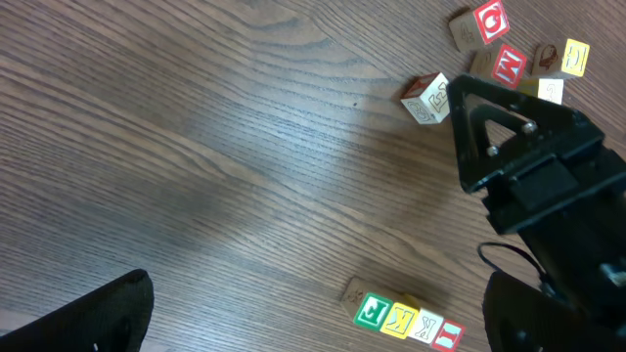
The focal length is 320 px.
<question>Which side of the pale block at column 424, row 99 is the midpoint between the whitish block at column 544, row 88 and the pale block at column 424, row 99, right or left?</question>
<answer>Right.</answer>
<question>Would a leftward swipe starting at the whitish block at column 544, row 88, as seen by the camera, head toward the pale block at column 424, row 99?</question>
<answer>Yes.</answer>
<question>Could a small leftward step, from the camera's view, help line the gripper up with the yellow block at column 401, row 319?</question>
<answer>No.</answer>
